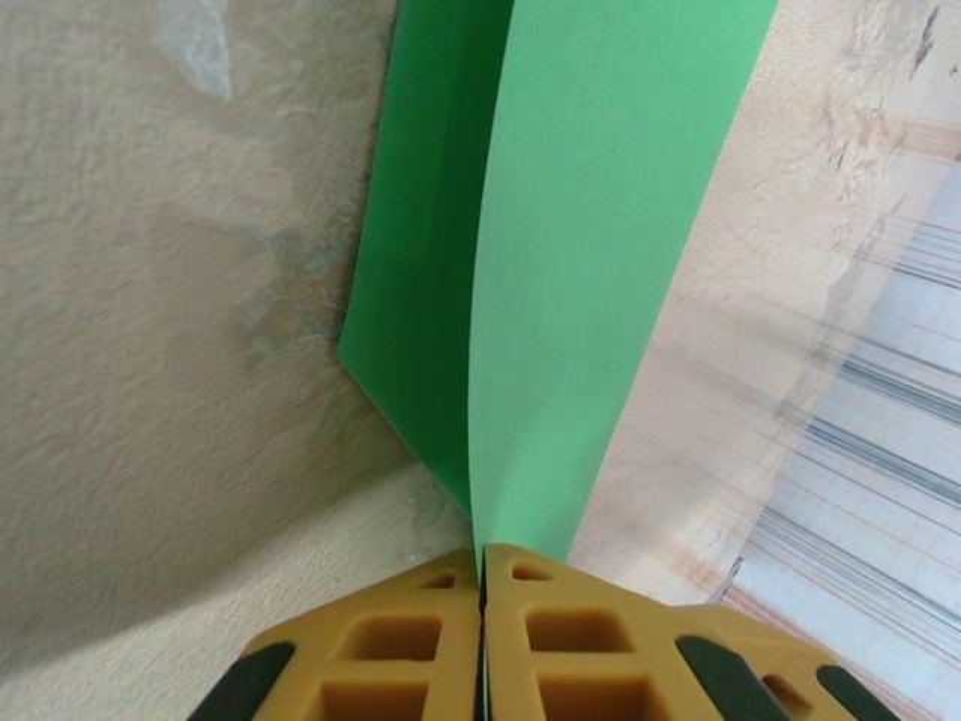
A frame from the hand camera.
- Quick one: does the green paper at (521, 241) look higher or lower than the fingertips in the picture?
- higher
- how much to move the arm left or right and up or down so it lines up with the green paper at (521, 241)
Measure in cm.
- 0.5 centimeters right, 5.1 centimeters up
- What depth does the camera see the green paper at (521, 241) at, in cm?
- 7.8 centimeters
